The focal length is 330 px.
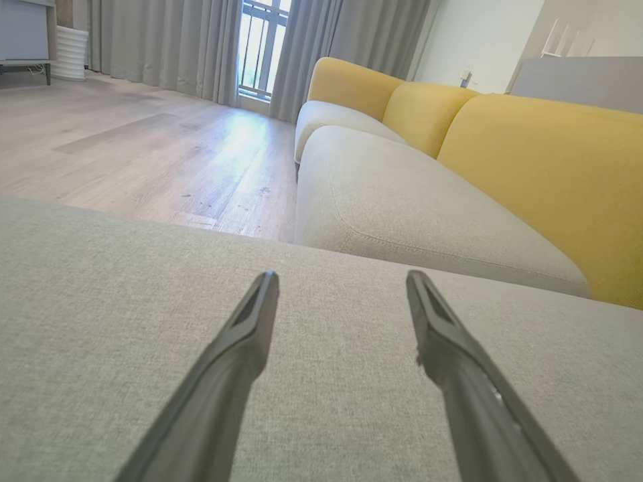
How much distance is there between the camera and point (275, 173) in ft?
5.834

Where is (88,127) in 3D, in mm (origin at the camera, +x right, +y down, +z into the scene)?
(-1151, -561, 1670)

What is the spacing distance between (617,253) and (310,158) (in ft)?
2.792

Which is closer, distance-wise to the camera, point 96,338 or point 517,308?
point 96,338

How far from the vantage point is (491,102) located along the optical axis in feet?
4.090

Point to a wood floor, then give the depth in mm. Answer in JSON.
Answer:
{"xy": [113, 141], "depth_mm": 1585}

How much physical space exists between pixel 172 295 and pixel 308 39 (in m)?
3.494

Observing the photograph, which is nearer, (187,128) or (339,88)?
(187,128)

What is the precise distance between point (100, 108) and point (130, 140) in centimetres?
64.7

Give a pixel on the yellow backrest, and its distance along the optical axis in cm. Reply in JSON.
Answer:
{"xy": [582, 187], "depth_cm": 72.8}

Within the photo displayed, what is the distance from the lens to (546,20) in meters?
1.471

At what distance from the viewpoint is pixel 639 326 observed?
369 mm

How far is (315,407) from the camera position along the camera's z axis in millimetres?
167

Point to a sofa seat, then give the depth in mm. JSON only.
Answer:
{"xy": [393, 207], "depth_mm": 597}

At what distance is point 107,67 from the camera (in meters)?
3.084

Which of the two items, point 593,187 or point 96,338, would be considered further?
point 593,187

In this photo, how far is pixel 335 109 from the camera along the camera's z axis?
2.022 meters

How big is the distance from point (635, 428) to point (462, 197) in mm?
637

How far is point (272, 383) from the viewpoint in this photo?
17.5 cm

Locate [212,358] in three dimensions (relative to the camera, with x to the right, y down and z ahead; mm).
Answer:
(-24, 26, 72)
